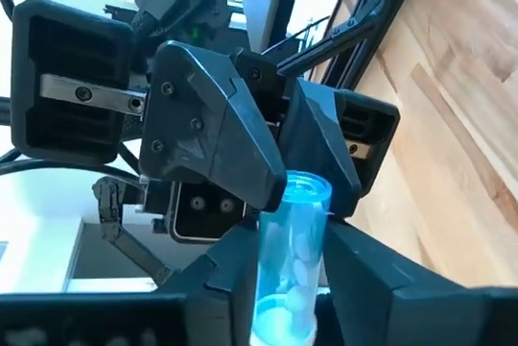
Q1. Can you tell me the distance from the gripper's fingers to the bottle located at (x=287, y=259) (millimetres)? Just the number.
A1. 16

